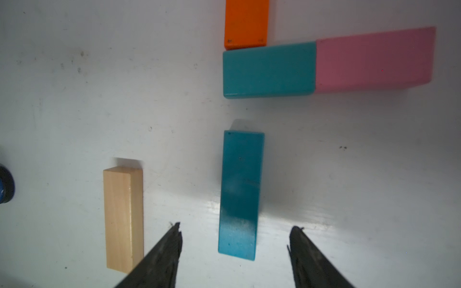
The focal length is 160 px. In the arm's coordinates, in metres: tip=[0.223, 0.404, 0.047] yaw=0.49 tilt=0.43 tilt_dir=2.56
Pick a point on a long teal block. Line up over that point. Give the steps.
Long teal block: at (239, 187)
Going straight down, the gripper lands at: (244, 214)
Offset right in the picture ≈ -0.004 m
Offset up in the picture ≈ 0.019 m
Picture right, in the arm's axes = (cos(yaw), sin(yaw)) = (cos(0.49), sin(0.49)) = (0.882, 0.471)
Picture up, in the arm's axes = (-sin(yaw), cos(yaw)) = (-0.471, 0.882)
Move = offset right × picture right + offset up × picture up = -0.004 × (0.882, 0.471) + 0.019 × (-0.471, 0.882) = (-0.012, 0.015) m
Target = tip + move = (0.223, 0.404) + (-0.012, 0.015) = (0.211, 0.419) m
Length of the move = √((-0.012)² + 0.015²) = 0.019 m
Lined up to begin with (within 0.02 m)? 0.019 < 0.02, so yes
